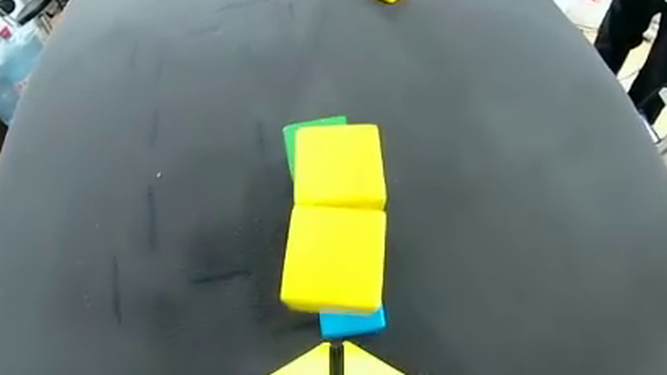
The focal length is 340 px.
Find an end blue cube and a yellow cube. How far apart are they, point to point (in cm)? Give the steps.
End blue cube: pixel (336, 327), depth ≈ 15.3 cm
Yellow cube: pixel (336, 245), depth ≈ 10.6 cm
Gap in the image plane ≈ 4.2 cm
Depth gap = 15.3 − 10.6 = 4.7 cm
Distance = √(gap in the image plane² + depth gap²) = √(4.2² + 4.7²) = 6.3 cm
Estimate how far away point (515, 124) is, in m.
0.234
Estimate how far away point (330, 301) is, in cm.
10.1
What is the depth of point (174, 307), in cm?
18.5
